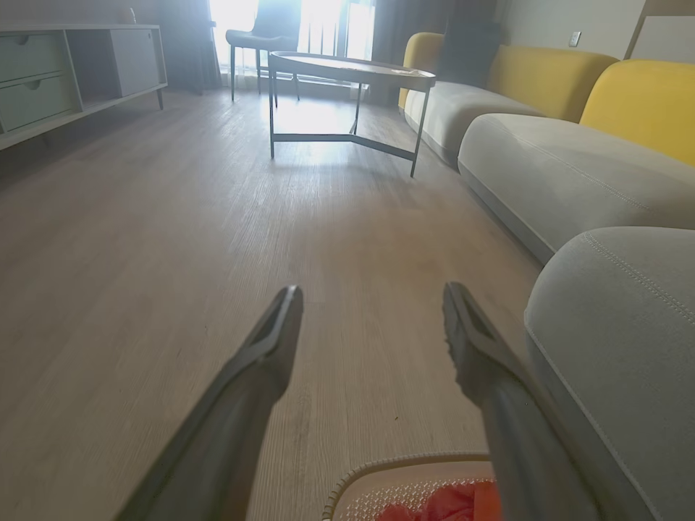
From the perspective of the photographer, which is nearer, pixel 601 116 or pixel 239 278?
pixel 239 278

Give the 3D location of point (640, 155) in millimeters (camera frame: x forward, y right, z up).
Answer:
(977, 894, 322)

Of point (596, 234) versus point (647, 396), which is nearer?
point (647, 396)

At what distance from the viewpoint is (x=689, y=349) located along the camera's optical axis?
0.390m

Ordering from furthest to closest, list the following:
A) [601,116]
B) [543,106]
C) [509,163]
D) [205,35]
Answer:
[205,35], [543,106], [601,116], [509,163]

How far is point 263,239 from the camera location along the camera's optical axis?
45.09 inches

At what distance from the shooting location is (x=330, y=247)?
1143 mm

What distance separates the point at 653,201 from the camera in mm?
730

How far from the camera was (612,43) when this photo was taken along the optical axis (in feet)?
5.922

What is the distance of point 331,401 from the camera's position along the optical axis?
675 mm

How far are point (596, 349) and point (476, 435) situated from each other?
258 millimetres

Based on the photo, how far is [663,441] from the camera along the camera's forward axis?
406mm

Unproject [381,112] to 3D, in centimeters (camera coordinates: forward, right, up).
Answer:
(290.1, 28.5, 123.9)

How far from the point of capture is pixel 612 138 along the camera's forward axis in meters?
1.157

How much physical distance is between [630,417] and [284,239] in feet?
3.152

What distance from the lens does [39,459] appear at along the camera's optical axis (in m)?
0.560

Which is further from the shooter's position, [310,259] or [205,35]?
[205,35]

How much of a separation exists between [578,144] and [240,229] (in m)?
1.121

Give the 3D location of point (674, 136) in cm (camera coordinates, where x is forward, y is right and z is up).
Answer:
(114.1, 119.1, 45.4)

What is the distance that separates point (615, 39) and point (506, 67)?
2.012ft

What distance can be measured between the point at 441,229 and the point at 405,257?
267 millimetres

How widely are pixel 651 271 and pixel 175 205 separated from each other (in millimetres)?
1350

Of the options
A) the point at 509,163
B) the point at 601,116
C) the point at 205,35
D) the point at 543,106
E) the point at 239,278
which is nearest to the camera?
the point at 239,278
